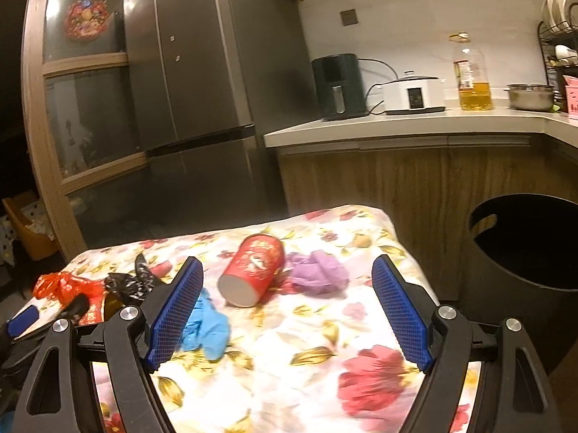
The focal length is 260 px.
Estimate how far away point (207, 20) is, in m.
0.767
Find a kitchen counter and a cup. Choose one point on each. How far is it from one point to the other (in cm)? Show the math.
Kitchen counter: pixel (413, 121), depth ~ 69.6 cm
Cup: pixel (252, 270), depth ~ 29.0 cm
Offset across the image ~ 52.5 cm
Depth offset = 69.6 - 29.0 = 40.6 cm
Distance = sqrt(offset across the image**2 + depth offset**2) = sqrt(52.5**2 + 40.6**2) = 66.4 cm
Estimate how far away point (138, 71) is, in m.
1.064
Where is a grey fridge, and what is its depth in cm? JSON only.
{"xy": [200, 67], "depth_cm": 85.6}
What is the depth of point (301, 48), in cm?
124.8
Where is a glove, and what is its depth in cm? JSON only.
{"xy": [206, 325], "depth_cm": 24.3}
